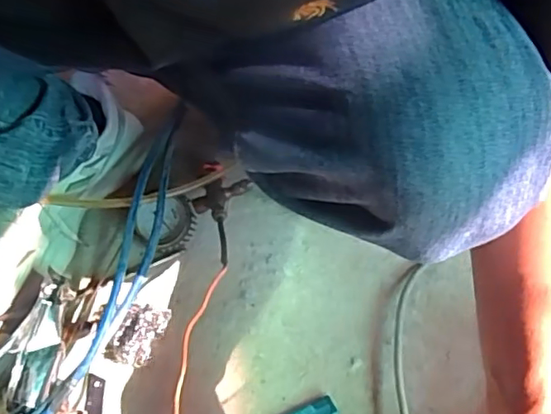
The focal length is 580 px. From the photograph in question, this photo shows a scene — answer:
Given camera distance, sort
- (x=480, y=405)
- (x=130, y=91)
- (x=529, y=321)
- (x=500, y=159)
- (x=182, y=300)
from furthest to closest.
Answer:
(x=130, y=91) → (x=182, y=300) → (x=480, y=405) → (x=529, y=321) → (x=500, y=159)

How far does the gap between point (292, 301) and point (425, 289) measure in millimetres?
139

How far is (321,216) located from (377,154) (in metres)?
0.069

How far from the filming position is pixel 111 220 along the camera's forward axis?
654 millimetres

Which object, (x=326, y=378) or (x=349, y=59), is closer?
(x=349, y=59)

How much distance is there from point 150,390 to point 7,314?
0.529 ft

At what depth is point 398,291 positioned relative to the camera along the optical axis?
23.52 inches

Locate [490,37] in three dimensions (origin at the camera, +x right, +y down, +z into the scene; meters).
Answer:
(0.102, -0.080, 0.275)

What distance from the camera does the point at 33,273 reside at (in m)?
0.577

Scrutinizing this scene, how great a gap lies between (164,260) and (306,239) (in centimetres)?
15.7

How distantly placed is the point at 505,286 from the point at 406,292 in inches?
10.44

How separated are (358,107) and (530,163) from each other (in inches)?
3.40

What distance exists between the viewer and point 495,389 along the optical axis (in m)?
0.305

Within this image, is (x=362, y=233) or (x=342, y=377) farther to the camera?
(x=342, y=377)

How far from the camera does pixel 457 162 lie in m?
0.257

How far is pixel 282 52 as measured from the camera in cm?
31.4

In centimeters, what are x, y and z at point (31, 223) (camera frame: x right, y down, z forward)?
(-24.1, 1.7, 57.2)

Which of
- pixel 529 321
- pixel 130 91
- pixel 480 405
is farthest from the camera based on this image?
pixel 130 91

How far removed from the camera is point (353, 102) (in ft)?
0.910

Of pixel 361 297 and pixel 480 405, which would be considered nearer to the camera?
pixel 480 405

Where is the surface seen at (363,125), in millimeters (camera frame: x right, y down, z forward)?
(42, -38, 273)

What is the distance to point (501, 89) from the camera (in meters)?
0.260

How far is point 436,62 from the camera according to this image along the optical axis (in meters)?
0.266
